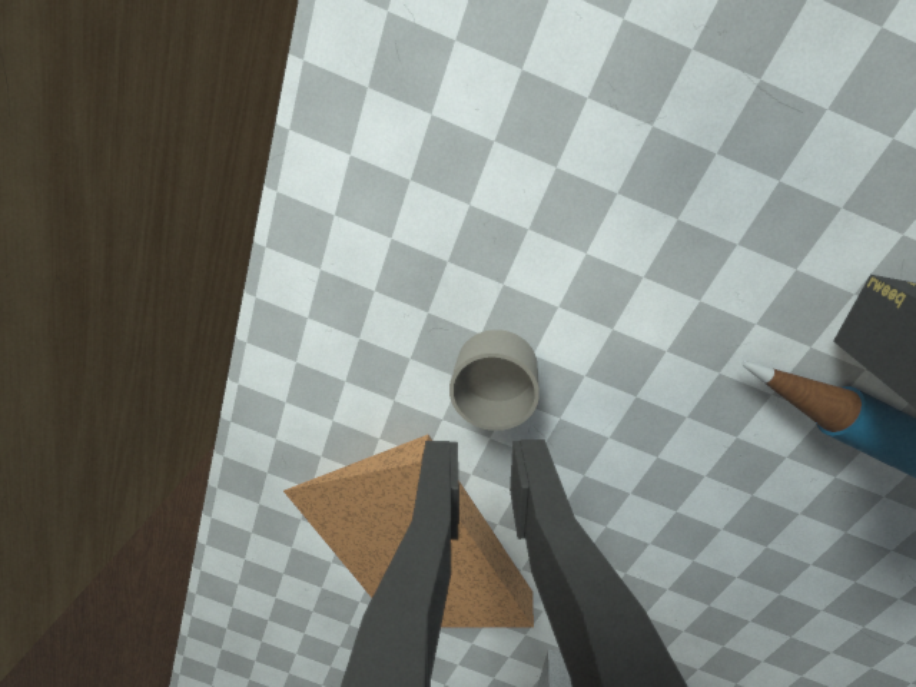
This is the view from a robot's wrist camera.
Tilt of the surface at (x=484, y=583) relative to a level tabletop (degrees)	13 deg
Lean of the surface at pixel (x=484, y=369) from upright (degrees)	90 deg
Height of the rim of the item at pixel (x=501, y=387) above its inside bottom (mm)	17 millimeters
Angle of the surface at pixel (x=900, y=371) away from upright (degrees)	0 deg
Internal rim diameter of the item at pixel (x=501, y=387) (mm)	29 millimeters
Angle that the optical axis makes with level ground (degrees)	63 deg
